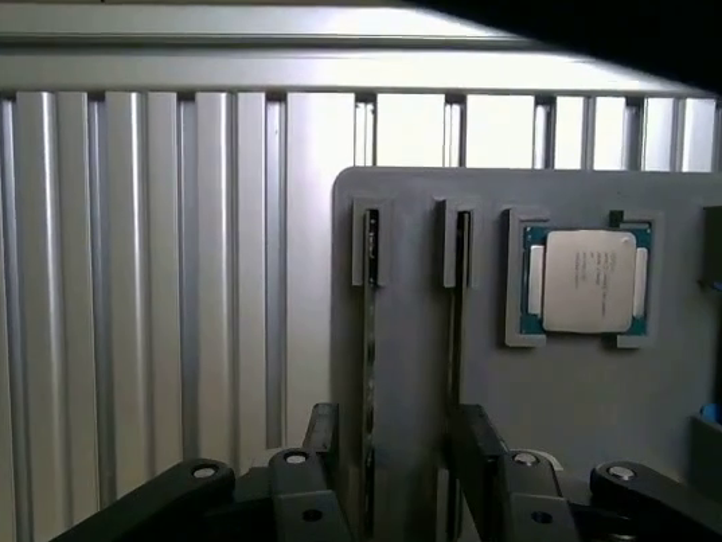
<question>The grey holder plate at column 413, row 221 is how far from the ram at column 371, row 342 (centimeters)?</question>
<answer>5.6</answer>
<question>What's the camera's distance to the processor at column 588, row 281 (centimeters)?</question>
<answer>21.8</answer>
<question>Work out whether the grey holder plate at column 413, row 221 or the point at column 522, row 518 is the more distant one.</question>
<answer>grey holder plate at column 413, row 221</answer>
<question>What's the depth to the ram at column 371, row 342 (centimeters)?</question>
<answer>22.5</answer>
